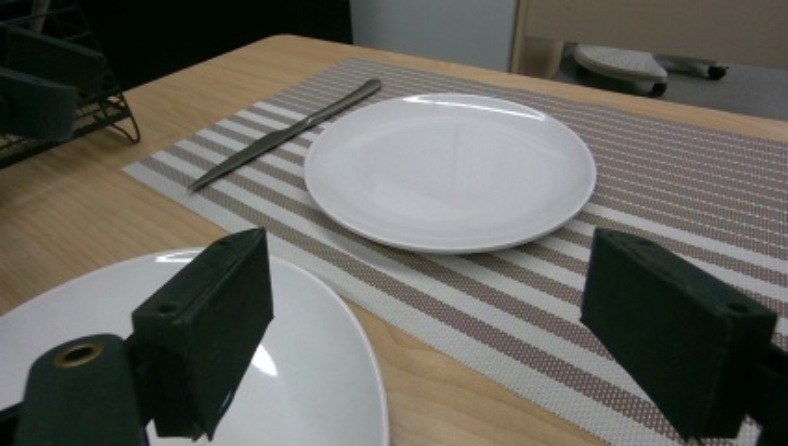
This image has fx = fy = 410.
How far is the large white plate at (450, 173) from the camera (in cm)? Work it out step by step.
True size ≈ 19.2 cm
Edge pixels: (305, 173), (595, 173)
Apparent size = 595 − 305 = 290 px
Depth = focal length × true size ÷ apparent size = 410 × 19.2 ÷ 290 = 27.1 cm
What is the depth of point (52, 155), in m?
0.36
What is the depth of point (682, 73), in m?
1.80
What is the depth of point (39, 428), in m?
0.04
